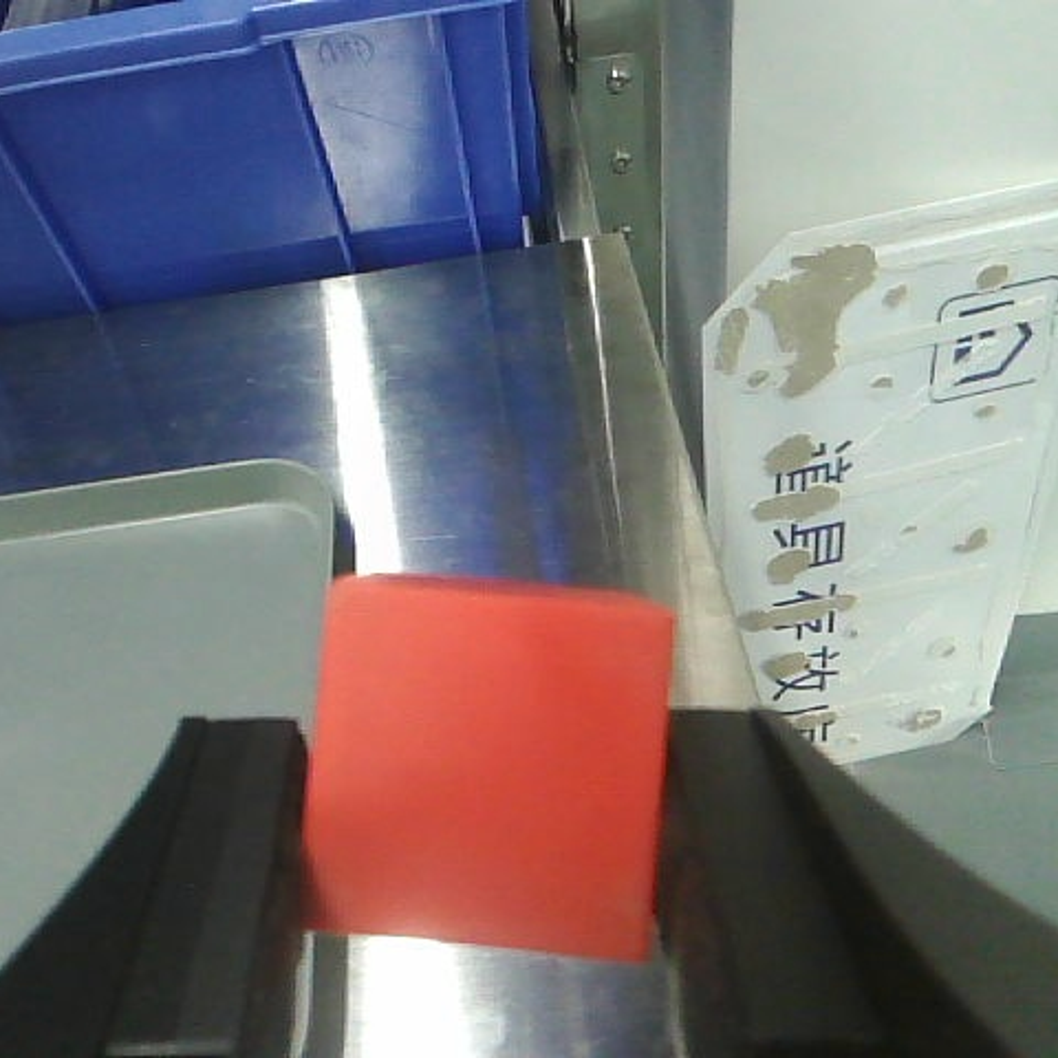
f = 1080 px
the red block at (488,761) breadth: 1.3 inches.
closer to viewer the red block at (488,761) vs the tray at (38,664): The red block.
